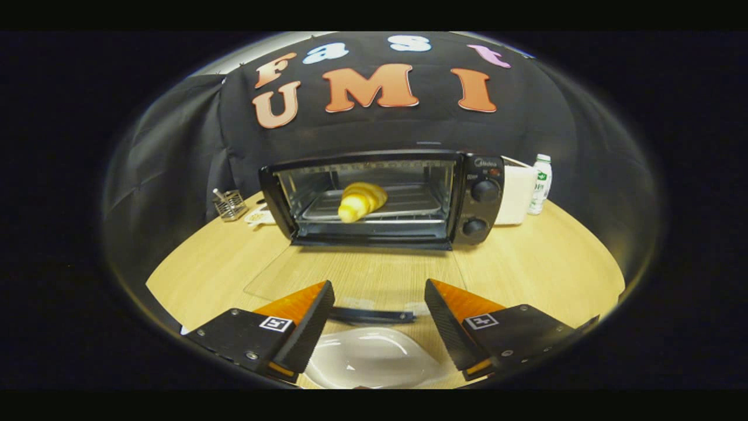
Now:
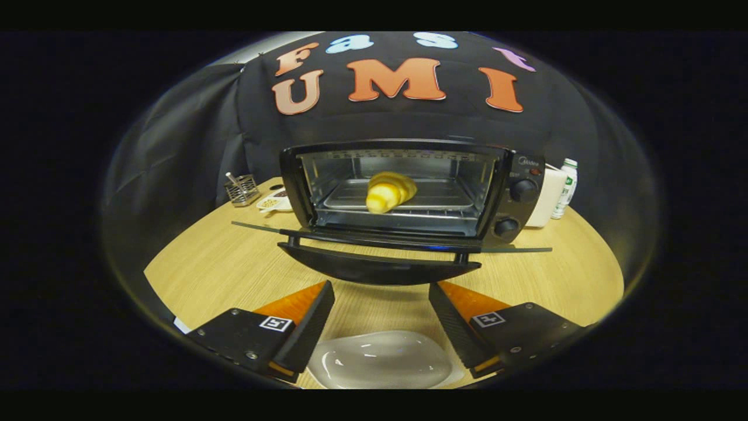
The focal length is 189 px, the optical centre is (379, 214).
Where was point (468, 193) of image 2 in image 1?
[437, 197]
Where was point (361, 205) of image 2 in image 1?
[335, 215]
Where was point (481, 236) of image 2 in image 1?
[451, 237]
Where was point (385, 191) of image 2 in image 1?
[355, 201]
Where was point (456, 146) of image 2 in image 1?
[416, 155]
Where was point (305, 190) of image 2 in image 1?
[285, 204]
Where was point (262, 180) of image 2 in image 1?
[248, 195]
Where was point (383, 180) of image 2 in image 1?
[353, 191]
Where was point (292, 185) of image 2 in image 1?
[272, 200]
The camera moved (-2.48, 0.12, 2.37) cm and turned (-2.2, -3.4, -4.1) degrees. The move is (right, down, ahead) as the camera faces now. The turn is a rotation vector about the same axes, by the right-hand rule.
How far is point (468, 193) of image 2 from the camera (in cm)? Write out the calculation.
Same point in image 1: (437, 197)
Lens distortion: too large to triangulate
Depth by eye: about 28.4 cm
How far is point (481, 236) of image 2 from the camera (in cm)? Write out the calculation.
Same point in image 1: (451, 237)
Lens distortion: too large to triangulate
Depth by eye: about 23.4 cm
